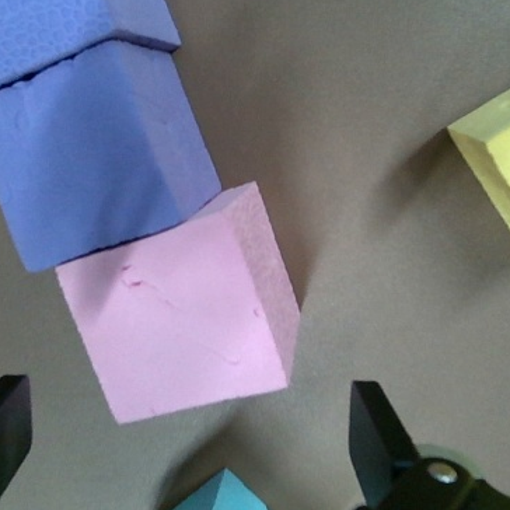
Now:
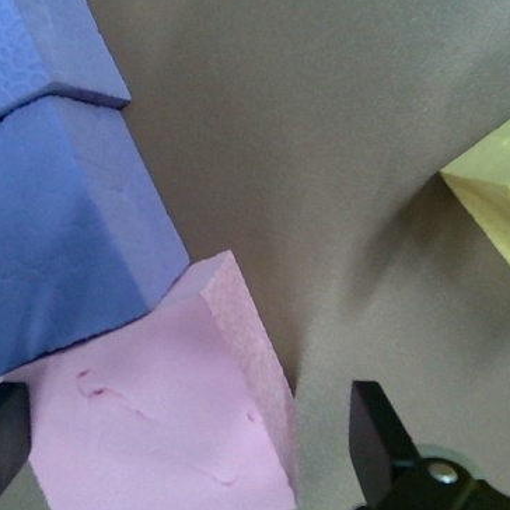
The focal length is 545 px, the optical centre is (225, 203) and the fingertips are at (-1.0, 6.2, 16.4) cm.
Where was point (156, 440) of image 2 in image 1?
[180, 324]
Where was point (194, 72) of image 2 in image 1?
[237, 23]
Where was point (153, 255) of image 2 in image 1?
[189, 179]
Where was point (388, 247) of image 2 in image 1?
[395, 189]
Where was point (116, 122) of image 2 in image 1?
[167, 64]
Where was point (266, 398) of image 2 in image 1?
[272, 302]
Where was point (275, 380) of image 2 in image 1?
[283, 292]
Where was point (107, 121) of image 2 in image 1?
[159, 63]
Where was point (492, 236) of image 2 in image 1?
[487, 187]
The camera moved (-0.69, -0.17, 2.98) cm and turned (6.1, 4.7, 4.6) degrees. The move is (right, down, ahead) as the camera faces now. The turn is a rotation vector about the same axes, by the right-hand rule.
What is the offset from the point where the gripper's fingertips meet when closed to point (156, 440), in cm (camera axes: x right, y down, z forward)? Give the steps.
Match in image 1: (180, 324)
Lens distortion: small
Without the rotation = (180, 324) rotated by (-6.1, -4.7, -4.6) degrees = (145, 393)
Disparity in y = 393 − 440 = -47 px
Pixels from centre = 393 − 203 = 190 px
Depth = (focal length × move down − pixels from centre × move ahead) ÷ disparity = (545 × (-0.17) − 190 × 2.98) ÷ (-47) = (-92.65 − 566.2) ÷ (-47) = -658.85 ÷ (-47) = 14.0 cm
Right of the camera = (x − centre x) × depth ÷ focal length = (156 − 225) × 14.0 ÷ 545 = -1.8 cm
Down from the camera = (y − centre y) × depth ÷ focal length = (440 − 203) × 14.0 ÷ 545 = 6.1 cm
From the fingertips = (right, down, depth) − fingertips = (-1.8, 6.1, 14.0) − (-1.0, 6.2, 16.4) = (-0.8, -0.1, -2.4) cm
Would the fingertips close on that exact spot? yes
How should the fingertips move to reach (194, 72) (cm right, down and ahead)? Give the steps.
Match in image 1: (237, 23)
Lens distortion: small
Without the rotation = (237, 23) rotated by (-6.1, -4.7, -4.6) degrees = (181, 86)
Disparity in y = 86 − 72 = 14 px
Pixels from centre = 86 − 203 = -117 px
Depth = (focal length × move down − pixels from centre × move ahead) ÷ disparity = (545 × (-0.17) − (-117) × 2.98) ÷ 14 = (-92.65 − (-348.66)) ÷ 14 = 256.01 ÷ 14 = 18.3 cm
Right of the camera = (x − centre x) × depth ÷ focal length = (194 − 225) × 18.3 ÷ 545 = -1.0 cm
Down from the camera = (y − centre y) × depth ÷ focal length = (72 − 203) × 18.3 ÷ 545 = -4.4 cm
From the fingertips = (right, down, depth) − fingertips = (-1.0, -4.4, 18.3) − (-1.0, 6.2, 16.4) = (0.0, -10.6, 1.9) cm
Would the fingertips close on that exact spot? no
